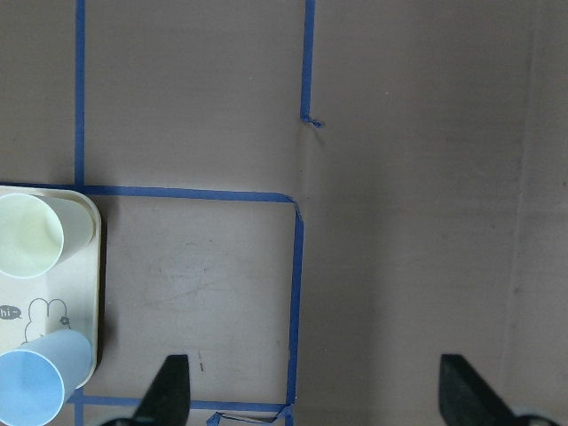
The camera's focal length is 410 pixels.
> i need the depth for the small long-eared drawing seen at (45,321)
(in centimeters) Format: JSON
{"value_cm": 45.8}
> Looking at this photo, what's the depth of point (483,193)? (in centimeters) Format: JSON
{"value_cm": 44.8}
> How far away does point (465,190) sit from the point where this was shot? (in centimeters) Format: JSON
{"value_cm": 44.8}
